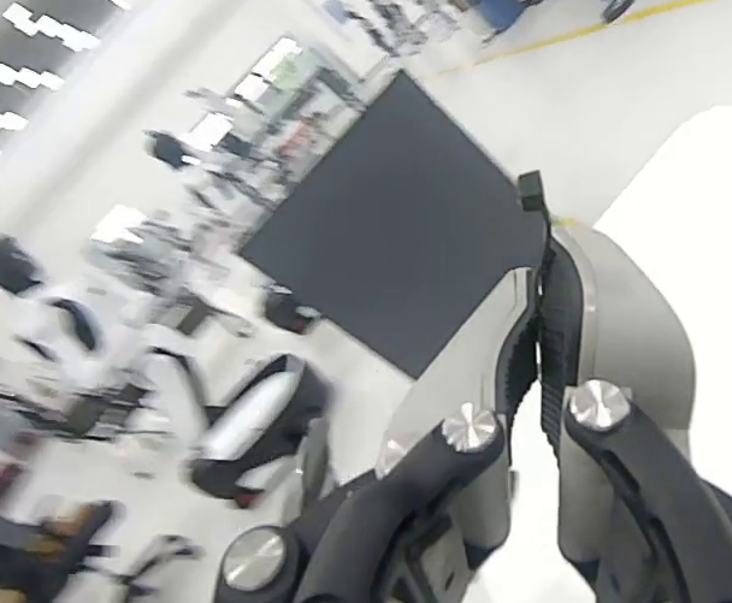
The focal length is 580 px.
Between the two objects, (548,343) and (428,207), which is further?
(428,207)

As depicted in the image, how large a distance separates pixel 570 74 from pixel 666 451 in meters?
3.790

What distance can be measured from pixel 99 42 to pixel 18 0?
2.582 feet

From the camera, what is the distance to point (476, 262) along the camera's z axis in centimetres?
181.9

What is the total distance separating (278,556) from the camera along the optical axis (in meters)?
0.081

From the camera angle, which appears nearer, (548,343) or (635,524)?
(635,524)

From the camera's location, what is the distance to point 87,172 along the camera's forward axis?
6534 mm

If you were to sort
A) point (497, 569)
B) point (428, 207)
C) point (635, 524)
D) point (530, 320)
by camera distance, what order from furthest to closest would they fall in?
point (428, 207)
point (497, 569)
point (530, 320)
point (635, 524)

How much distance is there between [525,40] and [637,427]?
5205mm

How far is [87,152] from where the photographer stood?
6.516 meters

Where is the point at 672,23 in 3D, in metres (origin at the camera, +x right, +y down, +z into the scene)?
(1.581, -1.451, 2.633)

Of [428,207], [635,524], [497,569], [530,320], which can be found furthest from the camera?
[428,207]

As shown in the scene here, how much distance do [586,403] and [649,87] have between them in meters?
2.849

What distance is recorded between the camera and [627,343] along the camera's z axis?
96mm

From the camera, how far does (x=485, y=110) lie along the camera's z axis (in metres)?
4.306

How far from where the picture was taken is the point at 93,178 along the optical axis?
654.3 cm

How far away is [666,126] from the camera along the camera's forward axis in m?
2.077

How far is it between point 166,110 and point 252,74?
0.969 meters

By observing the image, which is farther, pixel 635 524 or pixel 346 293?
pixel 346 293

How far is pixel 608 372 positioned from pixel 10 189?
7.369 meters

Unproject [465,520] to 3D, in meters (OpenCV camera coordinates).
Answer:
(0.016, 0.033, 0.088)

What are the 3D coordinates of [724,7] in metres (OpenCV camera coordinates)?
(1.640, -1.365, 2.274)

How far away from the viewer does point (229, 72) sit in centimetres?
655.5
